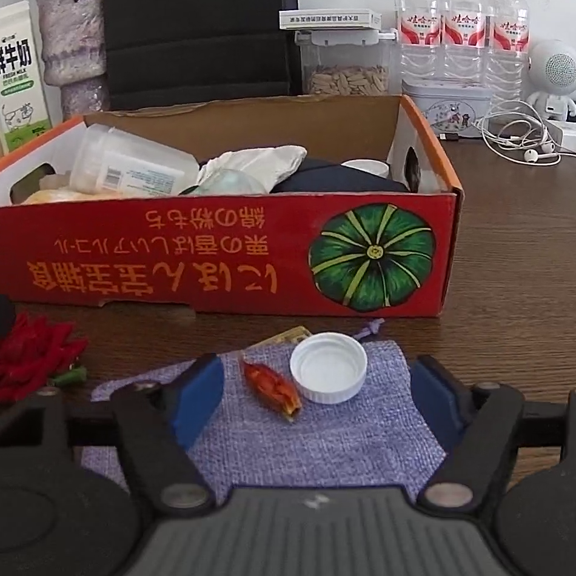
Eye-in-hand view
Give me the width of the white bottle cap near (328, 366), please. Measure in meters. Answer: 0.030
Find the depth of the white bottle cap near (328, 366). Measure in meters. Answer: 0.172
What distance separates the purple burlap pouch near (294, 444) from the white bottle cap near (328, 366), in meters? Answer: 0.036
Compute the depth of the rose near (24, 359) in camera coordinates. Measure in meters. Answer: 0.167
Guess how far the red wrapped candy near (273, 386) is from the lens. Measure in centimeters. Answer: 16.4
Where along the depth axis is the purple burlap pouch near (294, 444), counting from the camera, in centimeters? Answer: 14.6
